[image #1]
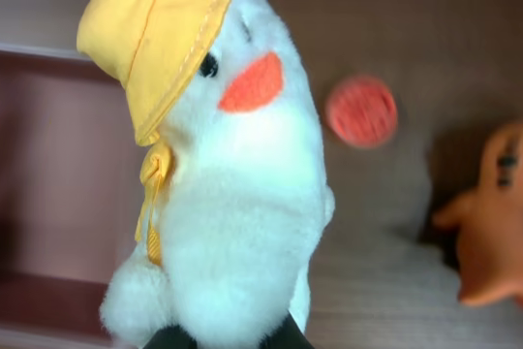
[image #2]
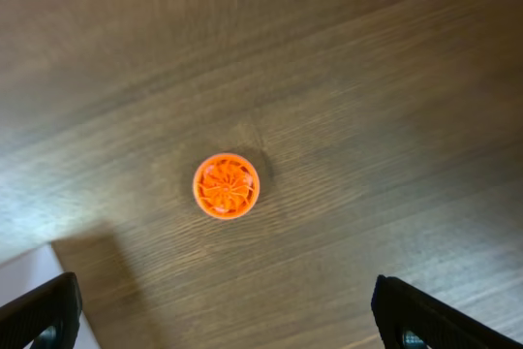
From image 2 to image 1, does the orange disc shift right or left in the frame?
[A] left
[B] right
[B]
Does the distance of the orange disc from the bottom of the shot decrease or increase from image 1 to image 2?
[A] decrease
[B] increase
[A]
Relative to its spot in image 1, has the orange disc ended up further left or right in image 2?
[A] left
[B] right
[A]
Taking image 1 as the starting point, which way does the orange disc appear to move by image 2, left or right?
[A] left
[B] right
[A]
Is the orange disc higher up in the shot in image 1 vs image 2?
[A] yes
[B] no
[A]
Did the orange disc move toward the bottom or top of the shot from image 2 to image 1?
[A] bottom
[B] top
[B]
